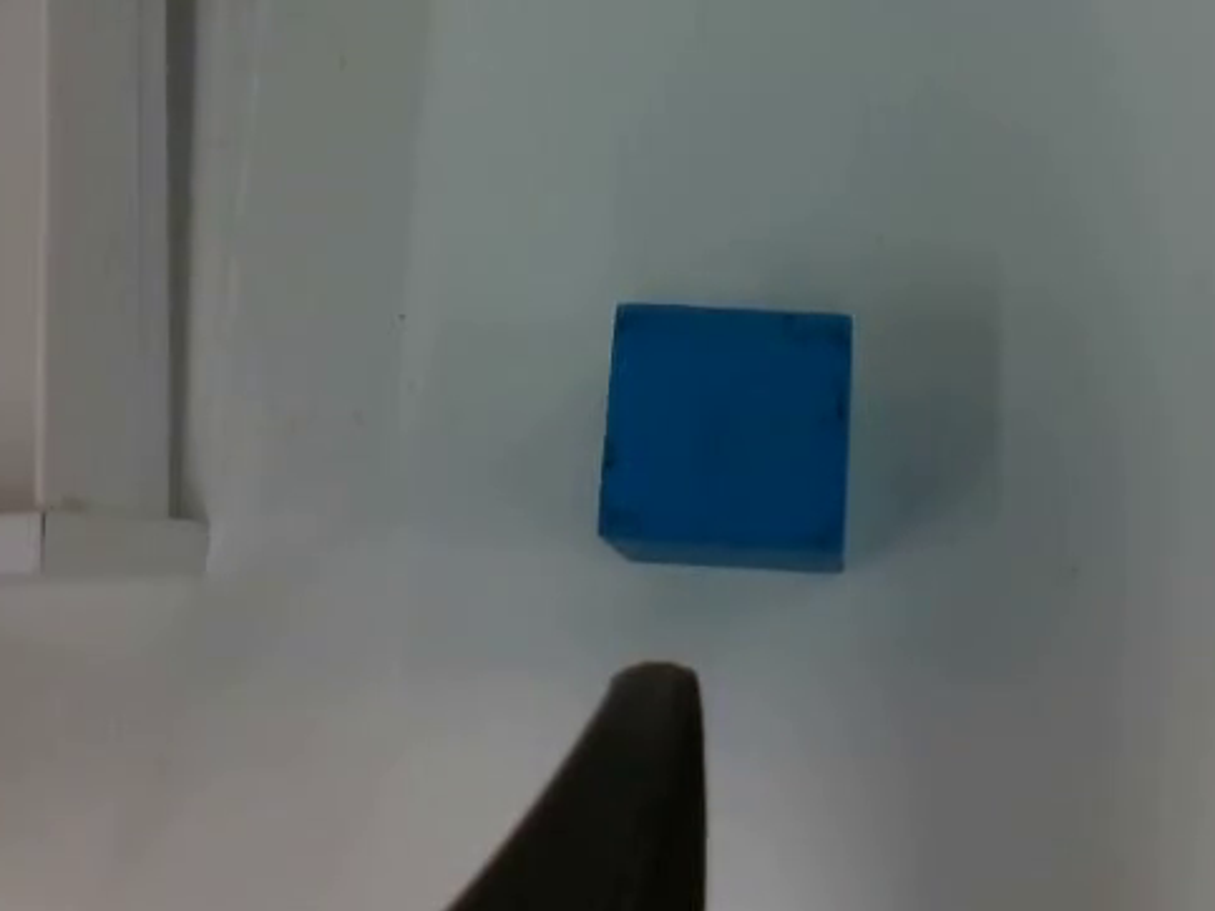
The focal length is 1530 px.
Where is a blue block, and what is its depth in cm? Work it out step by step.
Pixel: (728, 401)
Endpoints: (606, 430), (845, 444)
Size in pixels = sqrt((845 - 606)^2 + (444 - 430)^2) = 239 px
Real size: about 4.9 cm
Depth = focal length * real size / size in pixels = 1530 * 4.9 / 239 = 31.4 cm
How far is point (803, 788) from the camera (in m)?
0.342
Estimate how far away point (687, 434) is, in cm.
31.2
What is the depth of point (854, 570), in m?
0.354
